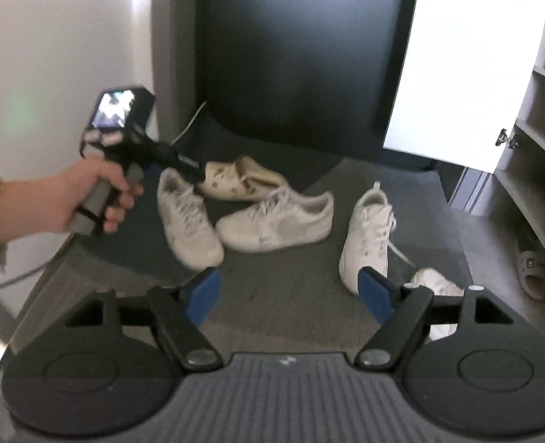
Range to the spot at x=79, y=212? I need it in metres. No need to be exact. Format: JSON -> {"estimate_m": 0.29}
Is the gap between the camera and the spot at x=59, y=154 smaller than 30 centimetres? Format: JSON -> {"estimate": false}
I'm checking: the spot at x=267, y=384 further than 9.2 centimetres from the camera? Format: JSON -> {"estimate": false}
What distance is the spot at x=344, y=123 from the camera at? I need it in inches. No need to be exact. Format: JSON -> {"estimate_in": 36}
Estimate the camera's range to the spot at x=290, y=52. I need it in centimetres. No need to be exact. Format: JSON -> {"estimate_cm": 80}
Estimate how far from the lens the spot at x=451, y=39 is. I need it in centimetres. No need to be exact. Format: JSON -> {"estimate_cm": 51}
